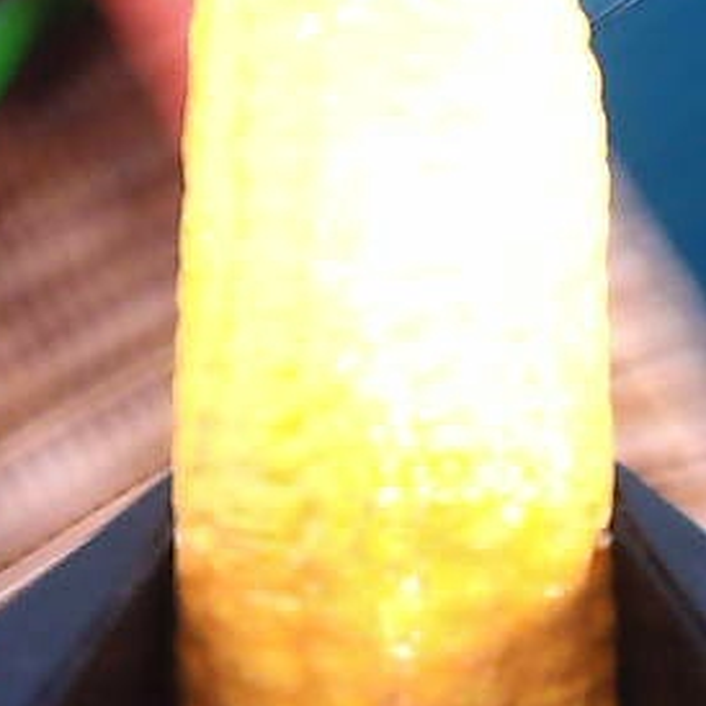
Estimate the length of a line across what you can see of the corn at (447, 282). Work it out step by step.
Physical span ≈ 3.8 cm
Edge pixels: (179, 282), (606, 282)
Span in the image = 606 - 179 = 427 px
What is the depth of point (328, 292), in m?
0.092
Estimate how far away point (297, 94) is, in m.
0.097
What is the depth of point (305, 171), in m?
0.095
